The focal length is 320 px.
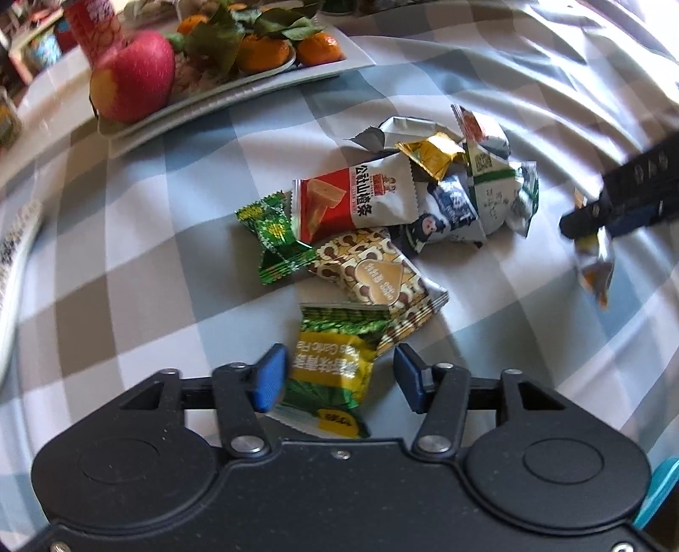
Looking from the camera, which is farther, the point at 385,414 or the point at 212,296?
the point at 212,296

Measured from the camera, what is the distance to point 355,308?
0.485 feet

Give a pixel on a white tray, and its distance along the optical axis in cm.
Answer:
(263, 81), 21.8 cm

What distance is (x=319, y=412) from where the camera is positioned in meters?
0.137

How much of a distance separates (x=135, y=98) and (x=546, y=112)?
0.367 m

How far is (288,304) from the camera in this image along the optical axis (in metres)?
0.174

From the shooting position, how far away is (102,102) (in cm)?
15.5

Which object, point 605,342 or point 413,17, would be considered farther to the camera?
point 413,17

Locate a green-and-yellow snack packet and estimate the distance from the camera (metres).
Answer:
(335, 361), 0.136 metres

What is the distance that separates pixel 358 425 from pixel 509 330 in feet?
0.348

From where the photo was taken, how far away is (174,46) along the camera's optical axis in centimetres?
19.7

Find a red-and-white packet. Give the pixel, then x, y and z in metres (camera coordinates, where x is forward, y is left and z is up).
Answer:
[361, 204], at (0.171, -0.011, 0.039)

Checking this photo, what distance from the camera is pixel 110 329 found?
6.48 inches

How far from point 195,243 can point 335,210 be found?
0.092 metres

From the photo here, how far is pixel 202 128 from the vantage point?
0.736 ft

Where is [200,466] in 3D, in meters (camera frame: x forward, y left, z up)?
(0.049, 0.028, -0.037)

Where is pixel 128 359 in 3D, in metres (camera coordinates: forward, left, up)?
(0.159, 0.133, -0.052)

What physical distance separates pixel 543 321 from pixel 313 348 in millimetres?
144

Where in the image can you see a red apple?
(132,81)

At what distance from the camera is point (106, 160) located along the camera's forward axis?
0.217 meters

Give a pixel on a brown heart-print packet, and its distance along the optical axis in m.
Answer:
[378,276], 0.159 m

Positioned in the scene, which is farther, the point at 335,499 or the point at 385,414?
the point at 385,414

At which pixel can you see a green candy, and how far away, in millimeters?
[276, 238], 171 millimeters
